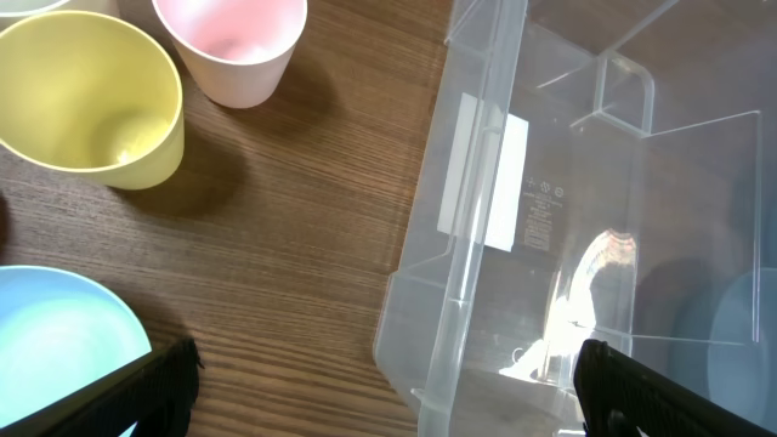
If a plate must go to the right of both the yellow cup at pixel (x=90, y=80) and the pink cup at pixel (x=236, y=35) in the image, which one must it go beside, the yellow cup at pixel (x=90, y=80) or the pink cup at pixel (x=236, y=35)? the pink cup
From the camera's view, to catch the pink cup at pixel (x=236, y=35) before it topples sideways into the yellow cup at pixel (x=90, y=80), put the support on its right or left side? left
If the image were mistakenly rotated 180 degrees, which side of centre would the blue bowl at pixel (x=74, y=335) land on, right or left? right
